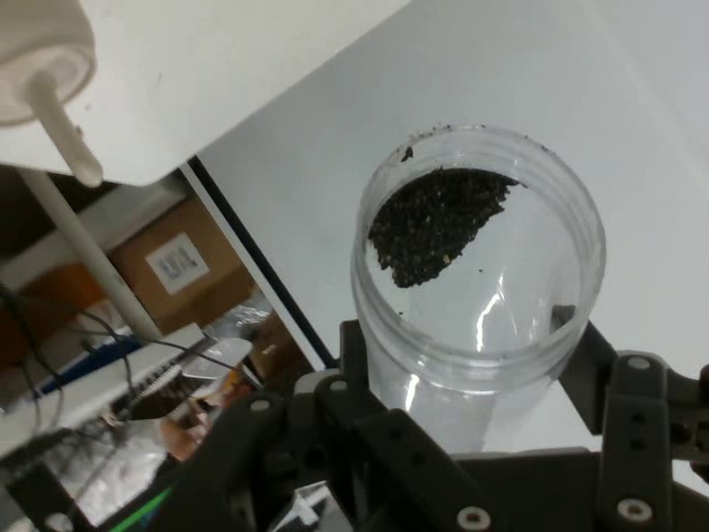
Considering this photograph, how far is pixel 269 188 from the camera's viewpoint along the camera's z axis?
3.909 ft

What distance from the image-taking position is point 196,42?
59.4 centimetres

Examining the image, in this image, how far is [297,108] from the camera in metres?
1.164

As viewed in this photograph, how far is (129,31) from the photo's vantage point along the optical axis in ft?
1.679

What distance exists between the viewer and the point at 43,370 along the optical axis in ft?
4.209

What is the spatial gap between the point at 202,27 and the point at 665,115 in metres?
0.802

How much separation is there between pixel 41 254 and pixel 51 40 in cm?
106.1

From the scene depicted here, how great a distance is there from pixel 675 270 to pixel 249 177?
735 millimetres

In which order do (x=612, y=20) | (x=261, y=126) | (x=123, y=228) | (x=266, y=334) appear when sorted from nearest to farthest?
(x=612, y=20)
(x=261, y=126)
(x=123, y=228)
(x=266, y=334)

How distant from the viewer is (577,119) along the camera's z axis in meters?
1.099

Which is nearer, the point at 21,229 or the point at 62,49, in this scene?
the point at 62,49

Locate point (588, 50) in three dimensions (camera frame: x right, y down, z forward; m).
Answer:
(0.372, -0.344, 1.081)

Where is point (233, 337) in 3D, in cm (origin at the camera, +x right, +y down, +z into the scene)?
(-30.2, 17.8, 165.0)

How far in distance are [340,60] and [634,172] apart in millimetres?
518

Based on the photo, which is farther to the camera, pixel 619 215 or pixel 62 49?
pixel 619 215

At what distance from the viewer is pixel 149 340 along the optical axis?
1.154 meters

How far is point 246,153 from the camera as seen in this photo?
3.900 feet

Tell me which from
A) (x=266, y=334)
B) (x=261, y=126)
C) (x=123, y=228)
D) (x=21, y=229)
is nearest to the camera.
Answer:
(x=261, y=126)

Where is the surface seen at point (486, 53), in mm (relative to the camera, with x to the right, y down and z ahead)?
(215, -347, 1105)

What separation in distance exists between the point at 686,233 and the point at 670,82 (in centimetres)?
24.2

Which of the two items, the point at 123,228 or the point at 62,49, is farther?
the point at 123,228

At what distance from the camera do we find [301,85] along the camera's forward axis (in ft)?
3.798

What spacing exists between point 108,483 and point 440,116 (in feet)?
4.755
